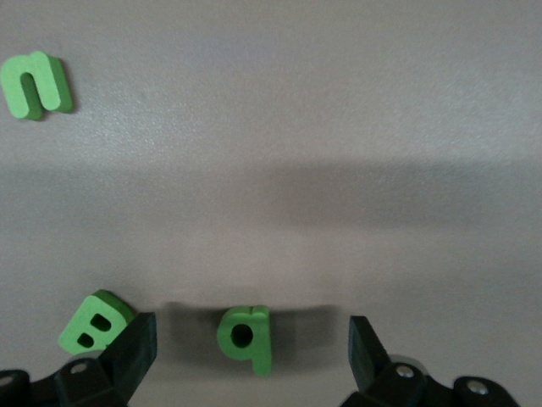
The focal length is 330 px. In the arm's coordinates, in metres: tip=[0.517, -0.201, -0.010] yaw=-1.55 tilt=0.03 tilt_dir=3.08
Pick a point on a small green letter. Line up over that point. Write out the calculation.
Small green letter: at (243, 335)
Spot straight below the gripper: (253, 331)
Gap right in the image ≈ -0.004 m
Gap up in the image ≈ 0.001 m
Image right, in the arm's axes = (cos(yaw), sin(yaw)) = (cos(-1.55), sin(-1.55)) = (0.021, -1.000)
Image up, in the arm's axes = (-sin(yaw), cos(yaw)) = (1.000, 0.021)
Move = gap right × image right + gap up × image up = -0.004 × (0.021, -1.000) + 0.001 × (1.000, 0.021) = (0.001, 0.004) m
New position = tip + move = (0.517, -0.201) + (0.001, 0.004) = (0.518, -0.197) m
Distance to move = √(0.001² + 0.004²) = 0.004 m
Lined up before moving (within 0.02 m)? 0.004 < 0.02, so yes
